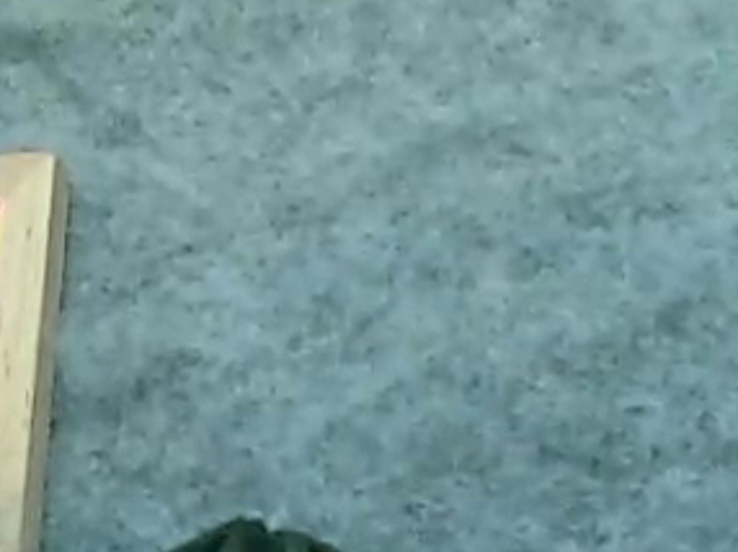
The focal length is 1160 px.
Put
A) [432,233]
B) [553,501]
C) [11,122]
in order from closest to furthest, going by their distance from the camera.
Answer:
[553,501] → [432,233] → [11,122]

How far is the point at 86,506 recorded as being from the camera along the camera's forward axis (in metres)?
0.176

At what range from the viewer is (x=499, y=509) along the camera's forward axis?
0.557 ft

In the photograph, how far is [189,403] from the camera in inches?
7.18

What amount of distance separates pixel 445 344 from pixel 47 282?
0.218ft

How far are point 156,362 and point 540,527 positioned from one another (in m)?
0.066

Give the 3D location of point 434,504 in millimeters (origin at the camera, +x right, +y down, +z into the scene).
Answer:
(10, 34, 171)

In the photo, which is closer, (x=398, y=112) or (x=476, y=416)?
(x=476, y=416)

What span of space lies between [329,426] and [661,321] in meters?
0.055

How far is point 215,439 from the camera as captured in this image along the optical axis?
179 mm

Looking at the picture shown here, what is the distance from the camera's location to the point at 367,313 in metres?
0.187

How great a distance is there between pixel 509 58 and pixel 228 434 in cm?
8.6

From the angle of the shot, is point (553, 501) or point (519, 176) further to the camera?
point (519, 176)

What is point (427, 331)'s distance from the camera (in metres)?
0.185

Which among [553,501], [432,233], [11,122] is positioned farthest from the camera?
[11,122]

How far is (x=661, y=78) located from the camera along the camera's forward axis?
0.207m

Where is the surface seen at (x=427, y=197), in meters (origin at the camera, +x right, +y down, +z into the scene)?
(0.010, -0.013, 0.198)

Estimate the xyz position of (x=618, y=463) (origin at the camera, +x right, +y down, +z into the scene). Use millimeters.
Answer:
(37, 28, 172)

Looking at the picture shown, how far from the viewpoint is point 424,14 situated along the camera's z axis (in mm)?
219

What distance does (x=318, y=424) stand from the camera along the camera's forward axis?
0.178m

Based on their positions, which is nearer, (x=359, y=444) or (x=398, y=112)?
(x=359, y=444)

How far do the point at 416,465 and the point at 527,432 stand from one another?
18 mm

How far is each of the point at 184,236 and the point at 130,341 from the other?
0.021 metres
